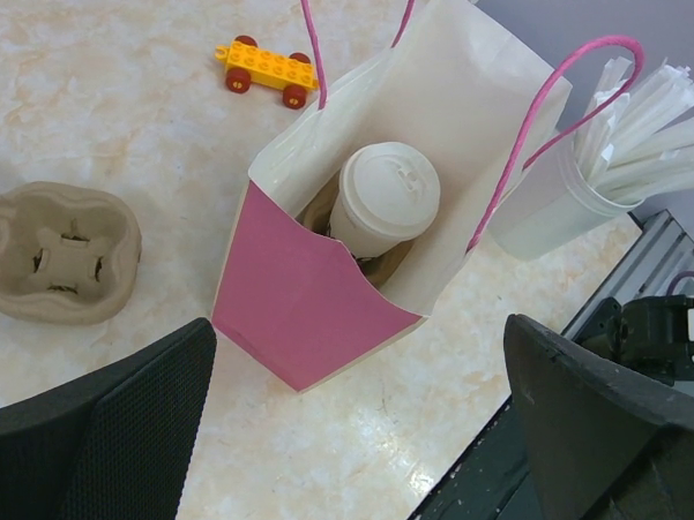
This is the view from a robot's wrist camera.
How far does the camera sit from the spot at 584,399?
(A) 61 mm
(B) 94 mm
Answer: B
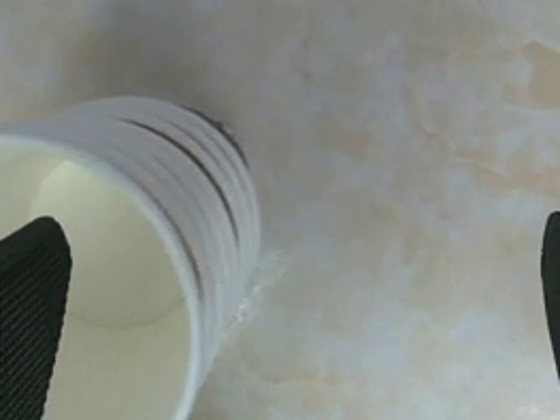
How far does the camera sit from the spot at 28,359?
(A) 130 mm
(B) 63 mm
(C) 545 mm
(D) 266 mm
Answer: A
